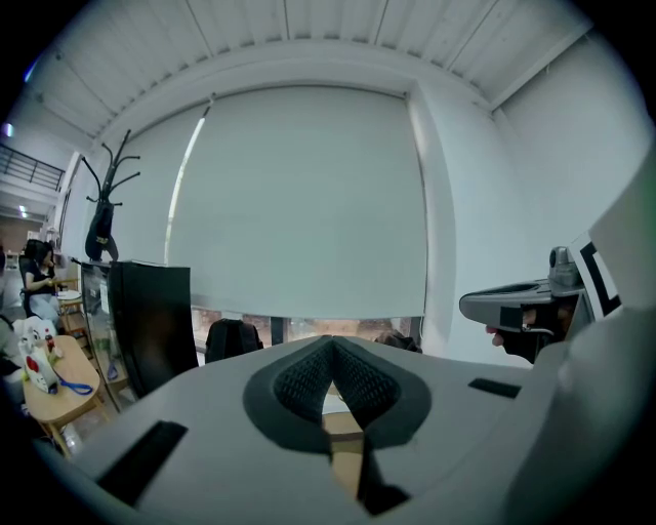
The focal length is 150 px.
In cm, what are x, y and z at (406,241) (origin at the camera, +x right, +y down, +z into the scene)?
(45.9, -12.9, 87.0)

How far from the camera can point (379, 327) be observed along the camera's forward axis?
46.22 inches

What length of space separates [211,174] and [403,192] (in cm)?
124.6

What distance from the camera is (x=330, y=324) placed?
3.788 feet

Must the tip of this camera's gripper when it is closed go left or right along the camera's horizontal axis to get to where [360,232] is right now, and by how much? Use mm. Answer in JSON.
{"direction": "right", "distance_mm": 161}

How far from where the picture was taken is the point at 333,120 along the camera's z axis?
2.814ft

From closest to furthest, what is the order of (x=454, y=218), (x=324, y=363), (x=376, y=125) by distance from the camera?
(x=324, y=363)
(x=454, y=218)
(x=376, y=125)

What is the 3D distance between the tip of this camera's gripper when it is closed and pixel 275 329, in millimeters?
865

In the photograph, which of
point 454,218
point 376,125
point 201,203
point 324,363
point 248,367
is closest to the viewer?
point 248,367

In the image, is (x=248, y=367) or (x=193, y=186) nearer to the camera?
(x=248, y=367)

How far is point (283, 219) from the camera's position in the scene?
0.814 metres

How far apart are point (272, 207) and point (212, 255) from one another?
1.475 ft

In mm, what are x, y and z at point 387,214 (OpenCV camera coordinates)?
(344, -287, 866)

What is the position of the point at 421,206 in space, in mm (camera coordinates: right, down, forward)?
(596, -367, 889)

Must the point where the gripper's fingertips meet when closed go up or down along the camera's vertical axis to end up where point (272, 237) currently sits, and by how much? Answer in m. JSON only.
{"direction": "up", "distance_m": 0.193}

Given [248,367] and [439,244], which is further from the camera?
[439,244]

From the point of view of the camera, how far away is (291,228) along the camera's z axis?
81.7 cm

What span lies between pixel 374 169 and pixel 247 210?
80.9cm

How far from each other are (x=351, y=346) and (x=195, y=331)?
170.5 centimetres

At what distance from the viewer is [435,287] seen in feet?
2.646

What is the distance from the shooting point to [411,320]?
0.913m

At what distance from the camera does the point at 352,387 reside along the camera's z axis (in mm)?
85

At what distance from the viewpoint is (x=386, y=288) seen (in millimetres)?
853

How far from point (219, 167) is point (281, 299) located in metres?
0.938

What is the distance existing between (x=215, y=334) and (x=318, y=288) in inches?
24.29

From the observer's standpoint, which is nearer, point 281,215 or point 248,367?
point 248,367

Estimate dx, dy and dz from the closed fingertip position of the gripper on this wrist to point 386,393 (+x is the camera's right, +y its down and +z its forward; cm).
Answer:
(2.0, 1.0, -5.0)
